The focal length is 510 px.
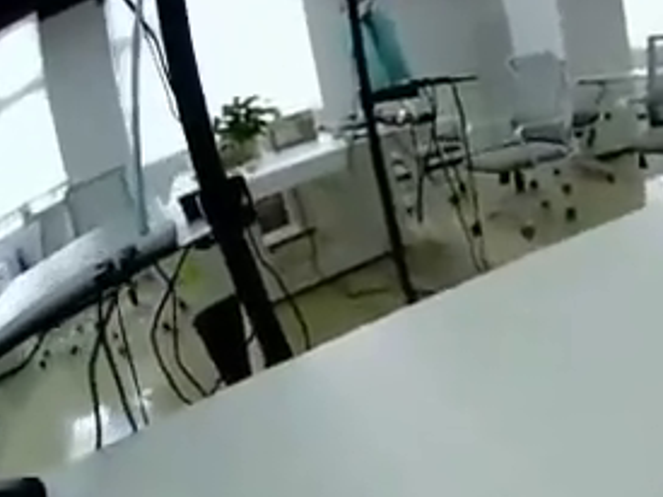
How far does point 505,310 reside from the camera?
36.8 centimetres

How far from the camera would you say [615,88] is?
2.861 metres

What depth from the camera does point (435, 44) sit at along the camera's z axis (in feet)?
14.285

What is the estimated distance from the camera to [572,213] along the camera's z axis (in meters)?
2.640

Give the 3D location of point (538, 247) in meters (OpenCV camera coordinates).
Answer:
(1.020, -0.016, 2.373)

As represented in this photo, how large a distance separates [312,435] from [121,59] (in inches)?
172.60

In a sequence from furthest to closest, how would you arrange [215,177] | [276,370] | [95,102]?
1. [95,102]
2. [215,177]
3. [276,370]

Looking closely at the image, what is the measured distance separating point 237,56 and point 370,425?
4.316m

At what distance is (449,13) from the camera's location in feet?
14.168

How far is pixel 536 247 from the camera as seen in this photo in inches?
93.83

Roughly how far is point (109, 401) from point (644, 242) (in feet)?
8.381

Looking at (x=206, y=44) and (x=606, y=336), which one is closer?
(x=606, y=336)

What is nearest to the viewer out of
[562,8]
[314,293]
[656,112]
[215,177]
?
[215,177]

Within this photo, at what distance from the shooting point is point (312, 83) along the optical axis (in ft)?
14.221

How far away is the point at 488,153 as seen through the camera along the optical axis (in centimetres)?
268.5

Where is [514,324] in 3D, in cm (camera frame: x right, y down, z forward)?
(13.0, 5.4, 34.2)

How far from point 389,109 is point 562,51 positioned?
2172mm

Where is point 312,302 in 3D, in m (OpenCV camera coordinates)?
(-0.106, 0.282, 2.713)

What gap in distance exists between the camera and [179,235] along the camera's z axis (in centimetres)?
47.1

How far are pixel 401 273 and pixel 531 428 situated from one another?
1.559 meters

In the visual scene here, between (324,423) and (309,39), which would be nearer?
(324,423)

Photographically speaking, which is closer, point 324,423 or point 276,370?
point 324,423

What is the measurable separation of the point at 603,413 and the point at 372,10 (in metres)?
1.499
